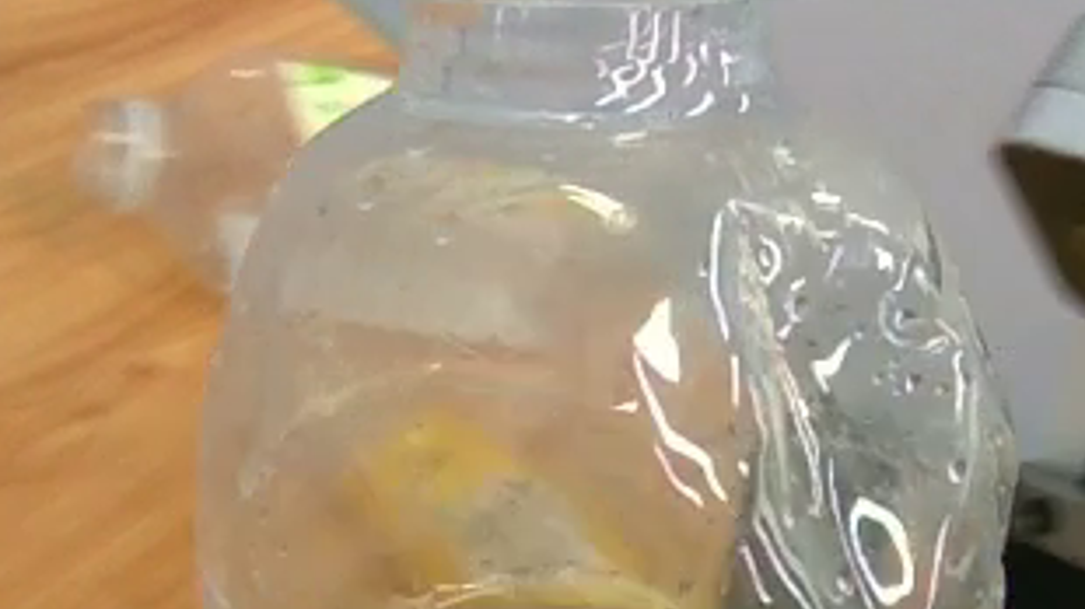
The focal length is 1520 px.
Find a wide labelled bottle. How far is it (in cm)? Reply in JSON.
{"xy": [610, 460], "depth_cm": 9.1}
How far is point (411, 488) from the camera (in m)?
0.094
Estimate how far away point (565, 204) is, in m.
0.092
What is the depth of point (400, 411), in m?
0.093
